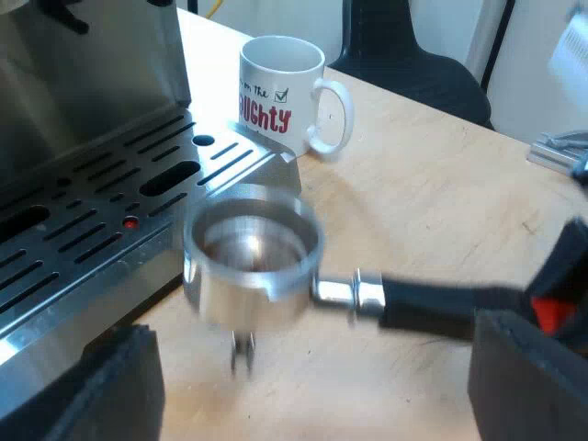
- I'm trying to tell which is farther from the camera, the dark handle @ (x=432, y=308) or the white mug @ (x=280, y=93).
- The white mug is the more distant one.
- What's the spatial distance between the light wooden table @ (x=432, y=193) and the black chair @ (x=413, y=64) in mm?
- I get 692 mm.
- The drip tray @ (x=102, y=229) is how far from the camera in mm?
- Maybe 377 mm.
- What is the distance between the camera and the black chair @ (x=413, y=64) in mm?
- Approximately 1155 mm.
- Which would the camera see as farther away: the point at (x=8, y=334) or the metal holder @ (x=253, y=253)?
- Farther: the point at (x=8, y=334)
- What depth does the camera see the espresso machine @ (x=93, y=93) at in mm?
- Somewhere near 428 mm.
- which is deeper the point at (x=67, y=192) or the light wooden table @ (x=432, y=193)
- The light wooden table @ (x=432, y=193), I'd say.
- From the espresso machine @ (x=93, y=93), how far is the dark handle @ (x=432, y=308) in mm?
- Straight line: 313 mm.
